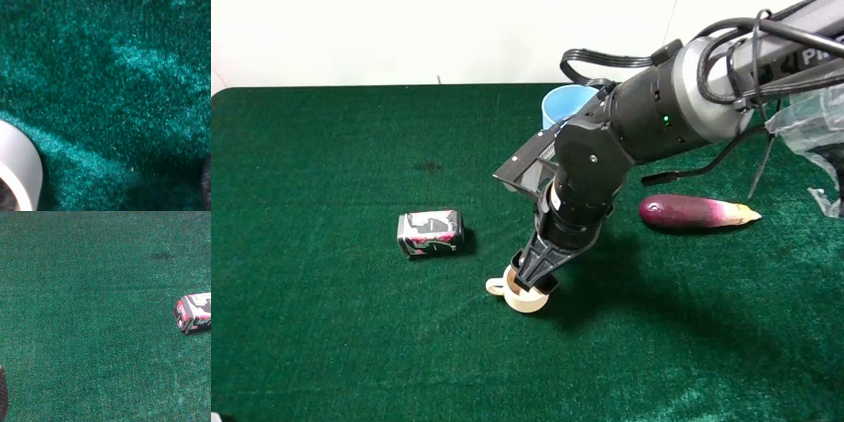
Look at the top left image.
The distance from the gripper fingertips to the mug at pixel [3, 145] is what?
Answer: ~4.9 centimetres
